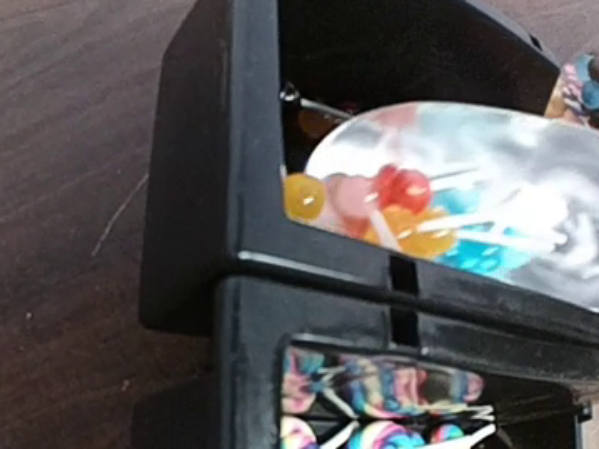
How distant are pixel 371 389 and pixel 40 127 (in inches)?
7.83

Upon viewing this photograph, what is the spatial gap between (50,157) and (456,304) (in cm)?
19.8

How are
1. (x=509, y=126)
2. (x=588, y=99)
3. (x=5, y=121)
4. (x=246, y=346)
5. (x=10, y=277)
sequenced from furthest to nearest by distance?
(x=588, y=99)
(x=5, y=121)
(x=10, y=277)
(x=509, y=126)
(x=246, y=346)

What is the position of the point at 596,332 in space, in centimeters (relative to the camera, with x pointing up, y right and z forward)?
(-2.7, 8.3, 14.0)

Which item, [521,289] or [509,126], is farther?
[509,126]

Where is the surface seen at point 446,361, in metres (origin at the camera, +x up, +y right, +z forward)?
(-0.025, 0.029, 0.103)

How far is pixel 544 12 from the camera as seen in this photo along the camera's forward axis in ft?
1.206

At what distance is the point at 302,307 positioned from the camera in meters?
0.088

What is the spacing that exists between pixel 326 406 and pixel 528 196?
3.58 inches

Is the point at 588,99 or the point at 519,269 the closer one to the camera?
the point at 519,269

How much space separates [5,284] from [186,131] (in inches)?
5.70

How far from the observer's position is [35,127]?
24.0 centimetres

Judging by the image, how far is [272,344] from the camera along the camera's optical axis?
0.271 ft

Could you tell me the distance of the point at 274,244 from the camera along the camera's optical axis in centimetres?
8.8

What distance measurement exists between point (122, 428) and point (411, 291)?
150 millimetres

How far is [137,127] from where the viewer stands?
0.253 m

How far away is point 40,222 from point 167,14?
0.435ft

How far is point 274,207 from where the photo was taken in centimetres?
9.1

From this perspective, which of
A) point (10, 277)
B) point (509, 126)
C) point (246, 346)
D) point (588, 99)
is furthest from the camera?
point (588, 99)

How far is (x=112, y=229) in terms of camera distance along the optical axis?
0.760 ft

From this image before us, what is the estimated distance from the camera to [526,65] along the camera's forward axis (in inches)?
7.98

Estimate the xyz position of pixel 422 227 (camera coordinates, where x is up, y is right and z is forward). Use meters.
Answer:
(0.000, 0.036, 0.160)

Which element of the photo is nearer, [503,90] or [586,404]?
[586,404]
